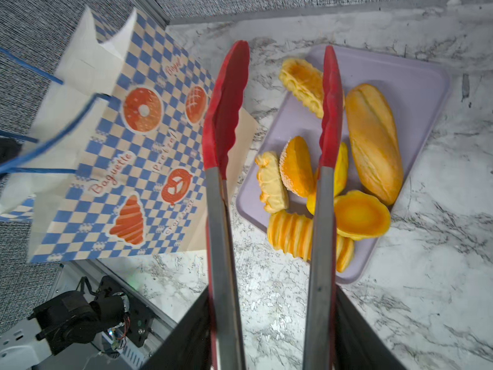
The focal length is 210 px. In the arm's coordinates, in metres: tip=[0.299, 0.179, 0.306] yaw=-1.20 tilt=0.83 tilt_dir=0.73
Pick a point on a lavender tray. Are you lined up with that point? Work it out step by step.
Lavender tray: pixel (412, 82)
Spot straight below the gripper: (332, 257)
Gap right in the image: about 0.164 m
Gap up in the image: about 0.274 m
Image right, in the arm's axes = (cos(yaw), sin(yaw)) = (cos(-1.20), sin(-1.20)) = (0.362, -0.932)
Image up, in the arm's axes = (-sin(yaw), cos(yaw)) = (0.932, 0.362)
Move = gap right * image right + gap up * image up = 0.164 * (0.362, -0.932) + 0.274 * (0.932, 0.362) = (0.315, -0.054) m
Goal = tip + move = (0.299, 0.179) + (0.315, -0.054) = (0.614, 0.125) m
Length of the move = sqrt(0.315^2 + (-0.054)^2) = 0.320 m
Lined up (within 0.02 m)? 0.320 >= 0.02, so no
